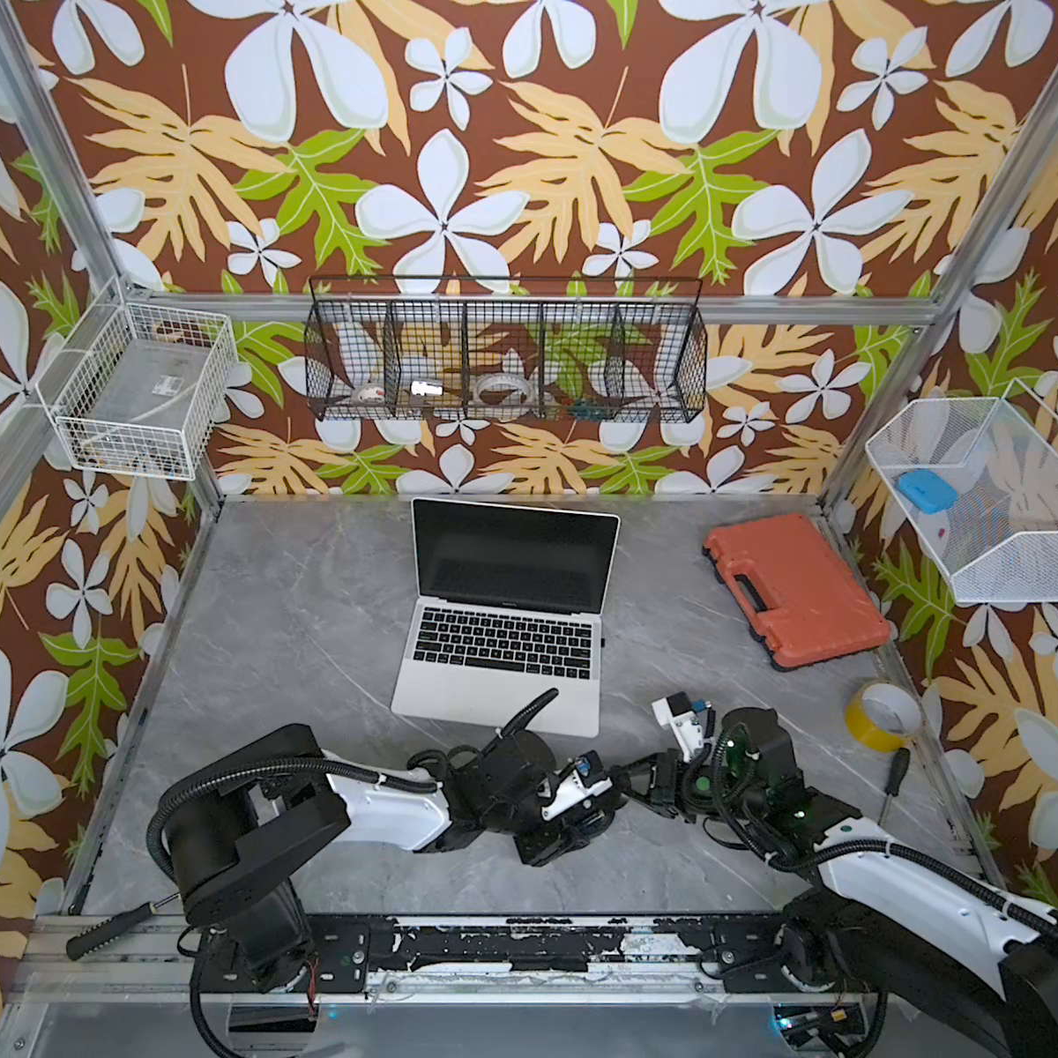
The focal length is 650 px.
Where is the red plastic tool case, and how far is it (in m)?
(797, 597), 1.023 m
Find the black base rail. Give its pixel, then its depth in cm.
(431, 955), 76.4 cm
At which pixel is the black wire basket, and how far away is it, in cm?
(393, 348), 98.3 cm
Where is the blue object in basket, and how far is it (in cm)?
(927, 490), 87.1 cm
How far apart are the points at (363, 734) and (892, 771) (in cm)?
74.1
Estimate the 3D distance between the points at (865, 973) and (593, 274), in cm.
87.9
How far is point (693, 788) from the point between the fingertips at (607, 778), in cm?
12.2
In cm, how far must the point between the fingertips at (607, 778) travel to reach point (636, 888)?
14.2
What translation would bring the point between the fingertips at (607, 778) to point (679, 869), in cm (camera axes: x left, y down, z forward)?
-9.4, 12.0, 1.0
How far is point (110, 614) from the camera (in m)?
0.942
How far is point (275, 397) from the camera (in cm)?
108.8
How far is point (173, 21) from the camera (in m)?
0.698
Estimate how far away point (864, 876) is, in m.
0.567
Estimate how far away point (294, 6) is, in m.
0.689
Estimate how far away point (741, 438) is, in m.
1.157
